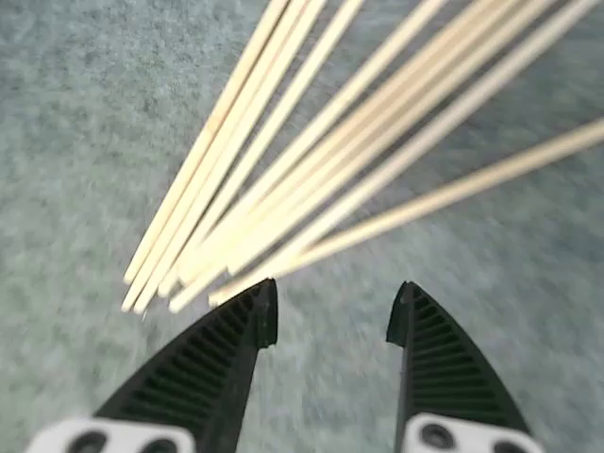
Which one is closer to the lens, the surface at 494,66 or the surface at 100,226, in this image?
The surface at 494,66
Depth estimate for the surface at 182,91, please. Use inches.
About 7.2 in
How much distance lies between the surface at 494,66 and the surface at 182,91, point to point? Use inches.
About 5.0 in
how far is the surface at 100,226 from the surface at 212,305 in real life
Use inches.
About 2.6 in
